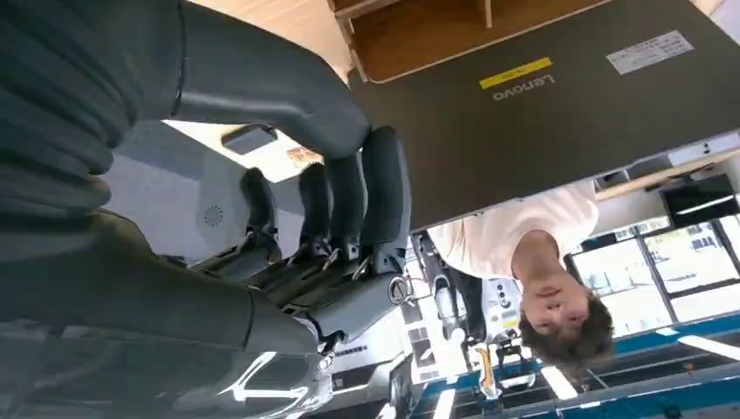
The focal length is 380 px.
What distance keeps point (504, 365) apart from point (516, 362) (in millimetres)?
65

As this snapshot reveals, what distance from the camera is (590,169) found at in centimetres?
32.9

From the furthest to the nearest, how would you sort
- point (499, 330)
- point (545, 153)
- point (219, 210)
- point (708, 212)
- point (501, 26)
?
point (708, 212)
point (499, 330)
point (219, 210)
point (545, 153)
point (501, 26)

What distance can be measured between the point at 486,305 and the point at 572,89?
184.4 cm

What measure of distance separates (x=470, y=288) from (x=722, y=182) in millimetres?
2047

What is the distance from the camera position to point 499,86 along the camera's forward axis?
40.2 cm

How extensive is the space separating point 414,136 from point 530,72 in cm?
14.0

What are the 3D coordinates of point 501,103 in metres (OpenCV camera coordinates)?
(0.136, -0.114, 0.393)

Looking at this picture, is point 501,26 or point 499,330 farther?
point 499,330

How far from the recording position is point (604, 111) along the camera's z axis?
0.35m

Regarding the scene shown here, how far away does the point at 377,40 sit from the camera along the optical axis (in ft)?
0.99

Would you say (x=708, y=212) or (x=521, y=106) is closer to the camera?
(x=521, y=106)

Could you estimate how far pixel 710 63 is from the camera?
0.34 m

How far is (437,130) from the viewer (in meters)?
0.40

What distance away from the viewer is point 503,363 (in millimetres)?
2087

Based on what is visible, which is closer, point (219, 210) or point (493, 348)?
point (219, 210)

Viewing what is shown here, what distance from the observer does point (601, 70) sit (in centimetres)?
37.1

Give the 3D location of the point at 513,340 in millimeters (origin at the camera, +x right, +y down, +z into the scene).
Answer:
(785, 701, 2064)

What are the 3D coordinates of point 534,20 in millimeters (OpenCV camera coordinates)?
(120, -141, 274)

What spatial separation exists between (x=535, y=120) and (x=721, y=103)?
0.477 feet

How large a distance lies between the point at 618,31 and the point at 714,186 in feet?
10.20

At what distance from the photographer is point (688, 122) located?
0.32m

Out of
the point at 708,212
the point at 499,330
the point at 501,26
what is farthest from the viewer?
the point at 708,212
